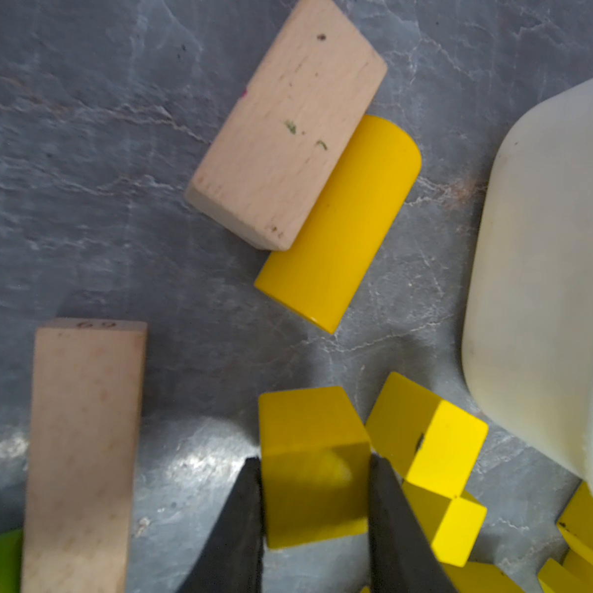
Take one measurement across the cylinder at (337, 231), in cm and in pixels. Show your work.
Actual size ≈ 6.0 cm
Edges: (293, 310), (397, 126)
Apparent size = √((397 − 293)² + (310 − 126)²) = 211 px
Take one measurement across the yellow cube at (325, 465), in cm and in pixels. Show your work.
Actual size ≈ 2.8 cm
Edges: (261, 472), (368, 462)
Apparent size = √((368 − 261)² + (472 − 462)²) = 107 px
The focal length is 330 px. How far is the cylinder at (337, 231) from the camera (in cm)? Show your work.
Depth = focal length × actual size ÷ apparent size = 330 × 6.0 ÷ 211 = 9.4 cm
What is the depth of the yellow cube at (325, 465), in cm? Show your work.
Depth = focal length × actual size ÷ apparent size = 330 × 2.8 ÷ 107 = 8.6 cm
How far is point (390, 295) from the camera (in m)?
0.141
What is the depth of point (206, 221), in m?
0.108
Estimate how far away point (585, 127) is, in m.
0.113
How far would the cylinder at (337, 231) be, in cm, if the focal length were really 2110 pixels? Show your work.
Depth = focal length × actual size ÷ apparent size = 2110 × 6.0 ÷ 211 = 60.0 cm
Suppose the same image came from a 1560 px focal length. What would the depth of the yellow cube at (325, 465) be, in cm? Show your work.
Depth = focal length × actual size ÷ apparent size = 1560 × 2.8 ÷ 107 = 40.8 cm
